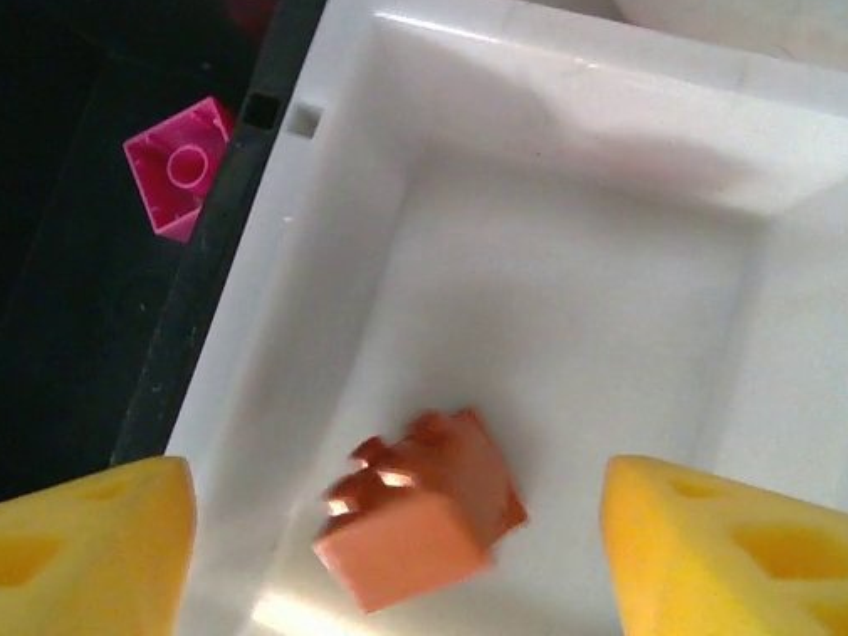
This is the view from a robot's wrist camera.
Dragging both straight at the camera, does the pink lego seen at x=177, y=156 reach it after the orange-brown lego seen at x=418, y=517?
Yes
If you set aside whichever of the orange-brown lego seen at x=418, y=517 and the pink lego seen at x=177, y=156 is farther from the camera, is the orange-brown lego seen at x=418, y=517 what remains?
Yes
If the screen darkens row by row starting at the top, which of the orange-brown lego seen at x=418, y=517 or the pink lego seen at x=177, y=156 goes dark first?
The pink lego
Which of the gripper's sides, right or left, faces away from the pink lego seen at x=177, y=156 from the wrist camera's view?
Right
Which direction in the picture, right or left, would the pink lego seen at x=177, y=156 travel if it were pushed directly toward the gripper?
Right
